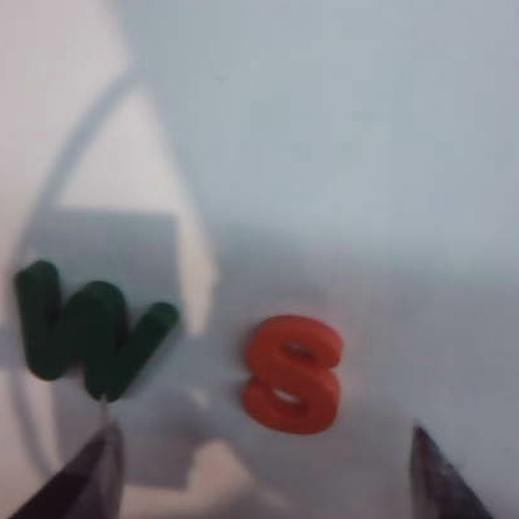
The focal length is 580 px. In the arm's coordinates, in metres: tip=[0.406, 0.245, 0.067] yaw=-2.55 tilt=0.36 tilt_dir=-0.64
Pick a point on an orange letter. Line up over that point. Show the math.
Orange letter: at (292, 353)
Spot straight below the gripper: (290, 370)
Offset right in the image ~ 0.000 m
Offset up in the image ~ 0.002 m
Image right, in the arm's axes = (cos(yaw), sin(yaw)) = (cos(-2.55), sin(-2.55)) = (-0.830, -0.558)
Image up, in the arm's axes = (-sin(yaw), cos(yaw)) = (0.558, -0.830)
Move = offset right * image right + offset up * image up = 0.000 * (-0.830, -0.558) + 0.002 * (0.558, -0.830) = (0.001, -0.002) m
New position = tip + move = (0.406, 0.245) + (0.001, -0.002) = (0.407, 0.243) m
Distance to move = sqrt(0.001**2 + (-0.002)**2) = 0.002 m
Lined up to begin with (within 0.02 m)? 0.002 < 0.02, so yes
